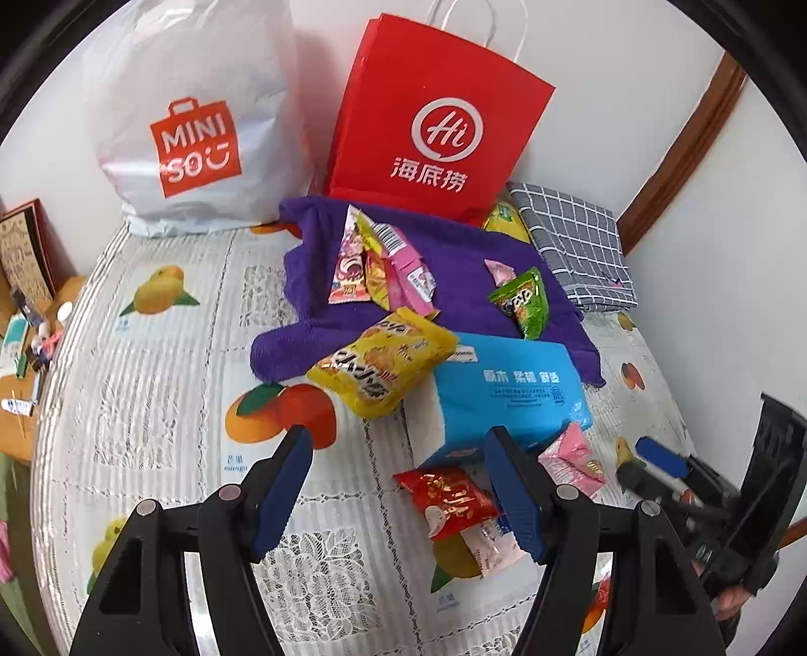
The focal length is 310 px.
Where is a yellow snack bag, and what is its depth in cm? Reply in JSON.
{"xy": [377, 370], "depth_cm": 18.3}
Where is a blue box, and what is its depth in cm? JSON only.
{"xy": [525, 386], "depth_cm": 21.6}
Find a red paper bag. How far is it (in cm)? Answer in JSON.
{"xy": [438, 117], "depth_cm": 26.7}
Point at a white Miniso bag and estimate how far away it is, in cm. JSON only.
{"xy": [194, 124], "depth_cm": 18.0}
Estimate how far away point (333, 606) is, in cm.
14.1
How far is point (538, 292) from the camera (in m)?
0.304
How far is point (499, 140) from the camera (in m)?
0.299
